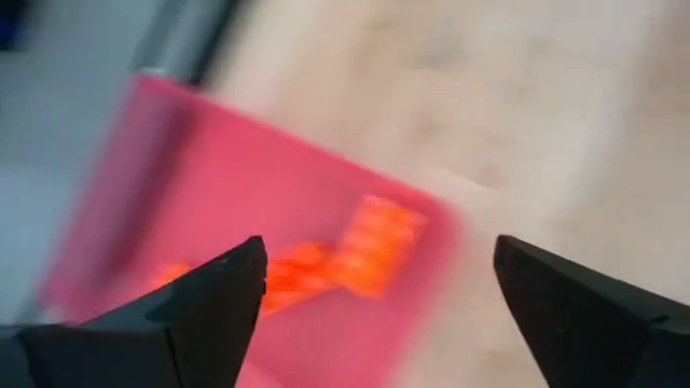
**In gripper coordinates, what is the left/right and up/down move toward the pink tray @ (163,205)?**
left 18 cm, then down 6 cm

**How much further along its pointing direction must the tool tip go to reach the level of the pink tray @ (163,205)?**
19 cm

